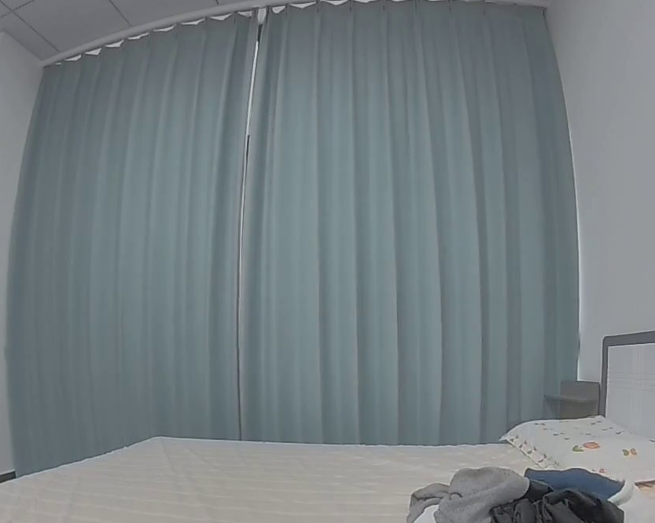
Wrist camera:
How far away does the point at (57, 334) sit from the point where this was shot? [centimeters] 219.6 cm.
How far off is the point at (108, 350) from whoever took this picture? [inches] 83.2 in.
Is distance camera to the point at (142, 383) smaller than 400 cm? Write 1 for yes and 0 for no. 1
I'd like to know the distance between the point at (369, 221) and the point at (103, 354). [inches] 63.4 in.
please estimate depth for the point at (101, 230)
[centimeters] 229.7 cm.
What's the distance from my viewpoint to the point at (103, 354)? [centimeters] 211.4 cm.
